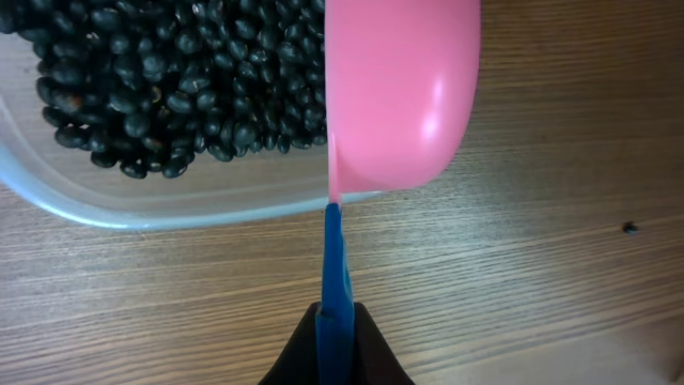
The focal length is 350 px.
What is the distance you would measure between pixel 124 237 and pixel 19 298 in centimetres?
7.7

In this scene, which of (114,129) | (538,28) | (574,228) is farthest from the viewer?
(574,228)

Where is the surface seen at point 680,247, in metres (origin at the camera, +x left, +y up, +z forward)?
(-0.314, -0.051, 0.316)

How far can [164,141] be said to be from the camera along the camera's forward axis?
137 millimetres

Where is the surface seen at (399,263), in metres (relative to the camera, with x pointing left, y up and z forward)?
(-0.045, -0.053, 0.257)

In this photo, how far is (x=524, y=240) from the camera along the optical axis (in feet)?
0.892

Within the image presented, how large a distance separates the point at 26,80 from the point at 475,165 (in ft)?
0.816

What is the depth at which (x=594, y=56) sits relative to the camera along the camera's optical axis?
0.694ft

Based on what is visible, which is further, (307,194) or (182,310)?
(182,310)

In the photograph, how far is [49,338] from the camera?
227 mm

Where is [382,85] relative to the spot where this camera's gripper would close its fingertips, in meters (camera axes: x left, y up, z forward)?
(-0.012, 0.064, 0.001)

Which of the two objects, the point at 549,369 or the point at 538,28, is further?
the point at 549,369

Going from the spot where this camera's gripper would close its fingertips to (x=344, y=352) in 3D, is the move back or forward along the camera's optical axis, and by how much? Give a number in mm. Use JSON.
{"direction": "back", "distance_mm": 26}

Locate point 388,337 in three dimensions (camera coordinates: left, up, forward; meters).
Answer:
(-0.042, -0.123, 0.292)

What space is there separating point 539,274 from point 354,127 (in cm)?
27.1

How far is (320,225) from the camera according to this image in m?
0.228

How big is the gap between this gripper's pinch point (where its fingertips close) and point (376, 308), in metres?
0.190

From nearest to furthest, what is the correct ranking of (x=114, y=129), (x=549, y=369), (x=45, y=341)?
(x=114, y=129) → (x=45, y=341) → (x=549, y=369)

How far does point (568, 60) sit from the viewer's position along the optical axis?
0.209 metres

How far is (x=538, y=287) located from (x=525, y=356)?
3.82 inches

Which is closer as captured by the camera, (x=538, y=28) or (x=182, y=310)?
(x=538, y=28)

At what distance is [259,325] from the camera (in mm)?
258

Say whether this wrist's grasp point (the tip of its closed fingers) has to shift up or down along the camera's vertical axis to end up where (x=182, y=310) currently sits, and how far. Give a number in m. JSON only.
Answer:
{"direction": "down", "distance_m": 0.047}

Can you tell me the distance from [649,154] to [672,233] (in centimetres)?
10.3

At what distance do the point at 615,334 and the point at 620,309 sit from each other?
3.9cm

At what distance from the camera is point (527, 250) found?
0.278 meters

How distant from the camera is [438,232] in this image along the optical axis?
251 mm
